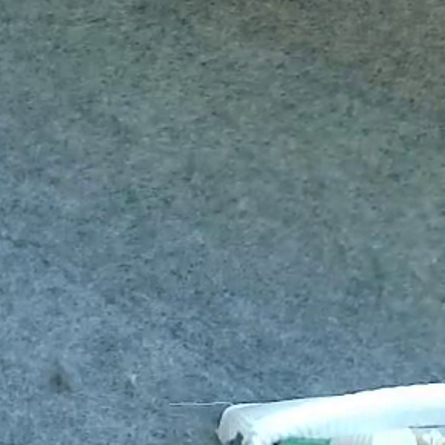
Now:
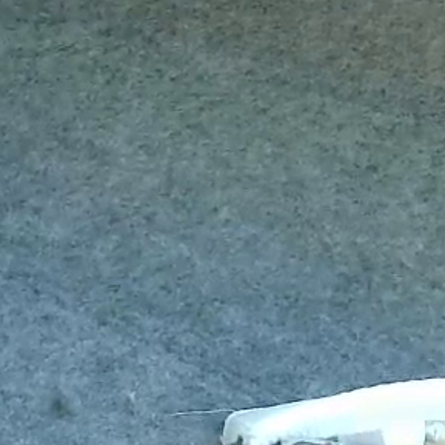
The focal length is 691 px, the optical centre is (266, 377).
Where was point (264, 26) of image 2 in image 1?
[299, 22]
